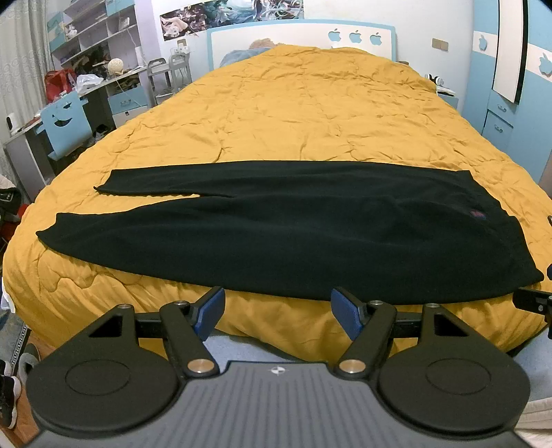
depth of the surface at (180,169)
Roughly is fine.
around 22 in
I want to know how far the surface at (316,328) is from the camera. Roughly is fine.
around 12 in
Find the depth of the surface at (465,284). Roughly is fine.
around 11 in
What's the depth to the surface at (146,187)? Roughly is fine.
around 20 in
